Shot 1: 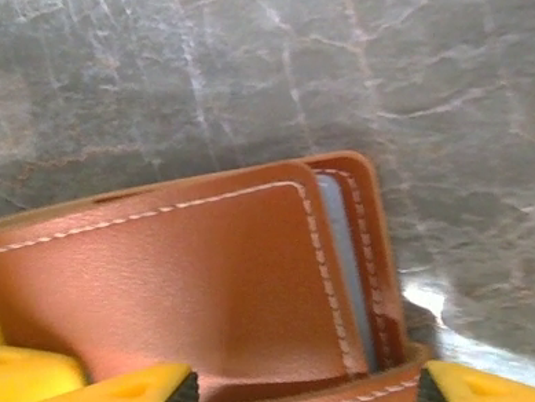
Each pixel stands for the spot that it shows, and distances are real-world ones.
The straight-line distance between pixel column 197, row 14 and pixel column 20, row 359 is 7.4cm.
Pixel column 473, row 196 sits 9.4cm from the camera.
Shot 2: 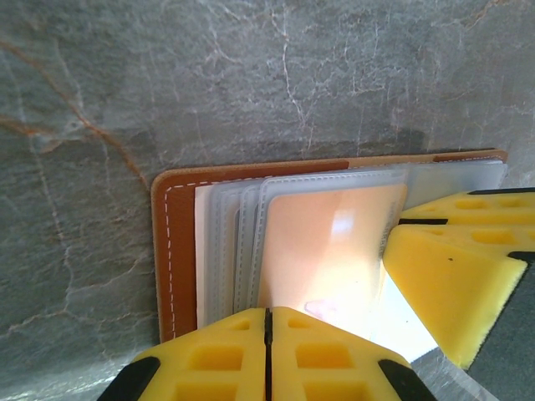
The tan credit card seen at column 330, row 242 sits 9.9cm from the camera.
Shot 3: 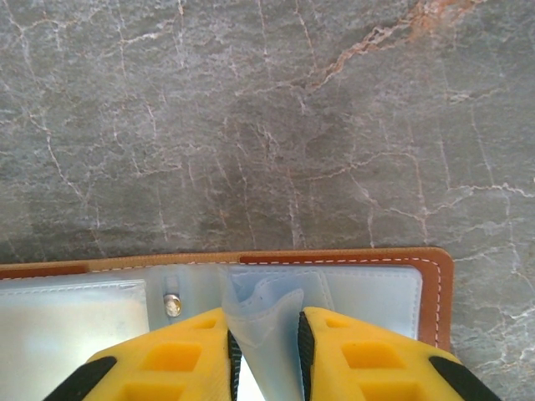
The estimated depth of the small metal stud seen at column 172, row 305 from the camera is 8.9cm.
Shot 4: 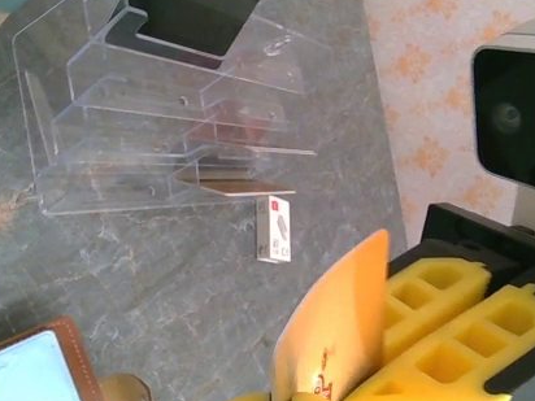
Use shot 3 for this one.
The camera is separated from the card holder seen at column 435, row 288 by 9.1cm.
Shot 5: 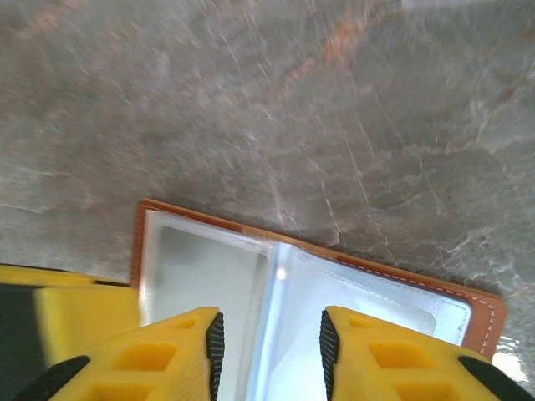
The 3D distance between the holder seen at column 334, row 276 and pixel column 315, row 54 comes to 8.5cm.
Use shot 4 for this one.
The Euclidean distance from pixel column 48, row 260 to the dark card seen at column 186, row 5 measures 15.7cm.
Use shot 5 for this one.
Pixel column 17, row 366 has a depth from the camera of 8.6cm.
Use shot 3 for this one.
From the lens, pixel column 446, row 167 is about 8.5cm away.
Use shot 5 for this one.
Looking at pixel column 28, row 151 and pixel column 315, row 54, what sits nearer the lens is pixel column 315, row 54.
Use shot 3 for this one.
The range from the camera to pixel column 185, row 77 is 8.4cm.
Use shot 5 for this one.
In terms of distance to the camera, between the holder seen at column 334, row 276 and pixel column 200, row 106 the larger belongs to pixel column 200, row 106.
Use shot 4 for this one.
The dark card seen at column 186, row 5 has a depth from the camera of 27.0cm.
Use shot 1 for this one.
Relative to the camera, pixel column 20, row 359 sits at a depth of 10.5cm.
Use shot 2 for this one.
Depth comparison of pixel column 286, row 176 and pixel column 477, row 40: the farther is pixel column 477, row 40.
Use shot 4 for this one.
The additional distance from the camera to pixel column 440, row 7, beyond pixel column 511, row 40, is 59.7cm.
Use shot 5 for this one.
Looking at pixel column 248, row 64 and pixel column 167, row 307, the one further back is pixel column 167, row 307.
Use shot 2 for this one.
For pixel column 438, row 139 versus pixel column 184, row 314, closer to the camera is pixel column 184, row 314.
